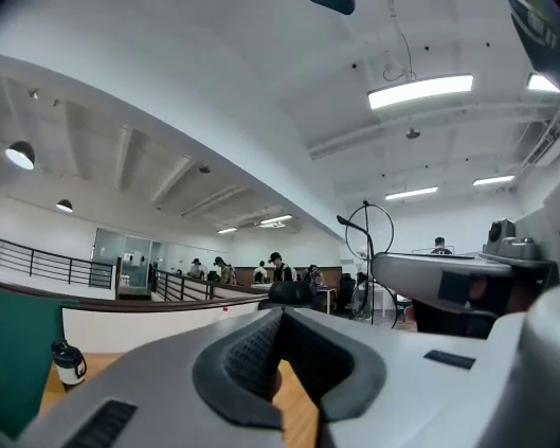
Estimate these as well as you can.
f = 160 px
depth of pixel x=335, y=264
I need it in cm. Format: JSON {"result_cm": 476.7}
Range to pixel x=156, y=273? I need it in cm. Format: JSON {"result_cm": 447.1}
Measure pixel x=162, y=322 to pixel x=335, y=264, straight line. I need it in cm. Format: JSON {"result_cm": 480.7}
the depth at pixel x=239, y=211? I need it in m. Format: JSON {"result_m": 5.568}
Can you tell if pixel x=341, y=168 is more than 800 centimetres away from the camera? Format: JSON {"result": false}
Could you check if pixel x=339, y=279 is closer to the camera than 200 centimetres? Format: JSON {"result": false}
